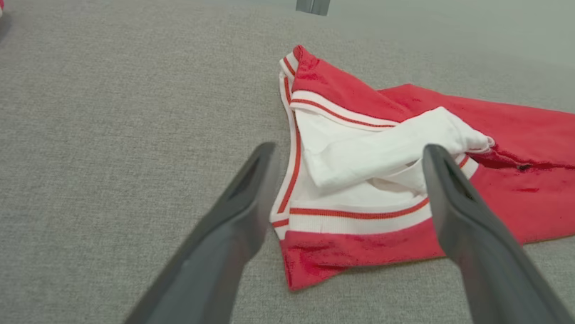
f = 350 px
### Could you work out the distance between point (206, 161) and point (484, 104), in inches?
10.9 inches

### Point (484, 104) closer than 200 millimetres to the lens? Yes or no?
No

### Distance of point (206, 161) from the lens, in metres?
0.252 metres

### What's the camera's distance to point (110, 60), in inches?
12.3 inches

